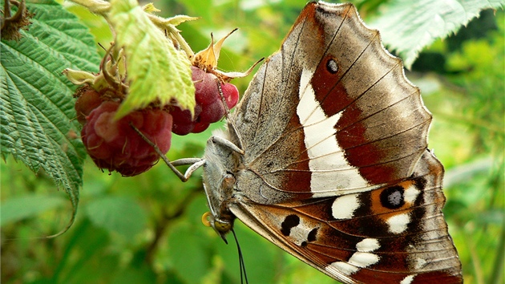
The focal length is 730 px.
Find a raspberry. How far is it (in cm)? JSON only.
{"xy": [125, 139], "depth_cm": 12.3}
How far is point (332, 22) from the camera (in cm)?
14.7
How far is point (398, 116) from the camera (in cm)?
15.3
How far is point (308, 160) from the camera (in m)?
0.161
